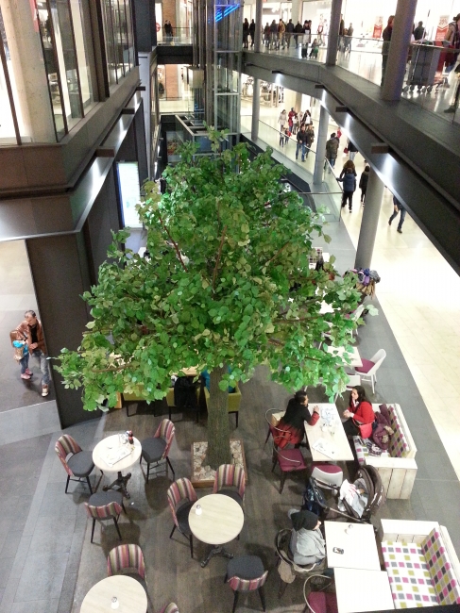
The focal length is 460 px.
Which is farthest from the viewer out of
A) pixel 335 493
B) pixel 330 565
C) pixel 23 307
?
pixel 23 307

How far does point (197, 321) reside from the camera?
3.99 metres

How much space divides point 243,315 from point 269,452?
4.13m

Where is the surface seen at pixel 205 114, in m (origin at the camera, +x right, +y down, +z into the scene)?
(-1.10, -8.61, 20.78)

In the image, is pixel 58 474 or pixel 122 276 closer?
pixel 122 276

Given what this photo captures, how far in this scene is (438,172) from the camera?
5.20 metres

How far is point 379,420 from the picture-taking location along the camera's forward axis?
7.02 m

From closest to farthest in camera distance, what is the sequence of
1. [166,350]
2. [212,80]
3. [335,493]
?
1. [166,350]
2. [335,493]
3. [212,80]

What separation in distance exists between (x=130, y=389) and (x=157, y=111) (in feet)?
67.8

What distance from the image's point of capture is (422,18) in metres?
16.0

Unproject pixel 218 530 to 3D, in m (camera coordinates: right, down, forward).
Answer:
(-0.13, 2.59, 5.36)

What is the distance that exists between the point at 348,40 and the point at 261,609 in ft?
44.0

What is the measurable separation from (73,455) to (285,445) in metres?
3.03

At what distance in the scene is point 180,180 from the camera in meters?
5.58

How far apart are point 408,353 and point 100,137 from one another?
23.7 ft

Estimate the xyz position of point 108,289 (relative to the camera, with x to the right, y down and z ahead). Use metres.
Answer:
(-1.21, -0.16, 4.60)

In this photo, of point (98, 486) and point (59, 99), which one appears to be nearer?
point (59, 99)

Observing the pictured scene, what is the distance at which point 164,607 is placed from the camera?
4.73m

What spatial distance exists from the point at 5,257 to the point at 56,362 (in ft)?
24.1

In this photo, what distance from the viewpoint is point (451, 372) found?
9.11 m

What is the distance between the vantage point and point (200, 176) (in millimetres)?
5535

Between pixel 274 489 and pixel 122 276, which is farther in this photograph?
pixel 274 489

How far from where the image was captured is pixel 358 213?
16641 mm
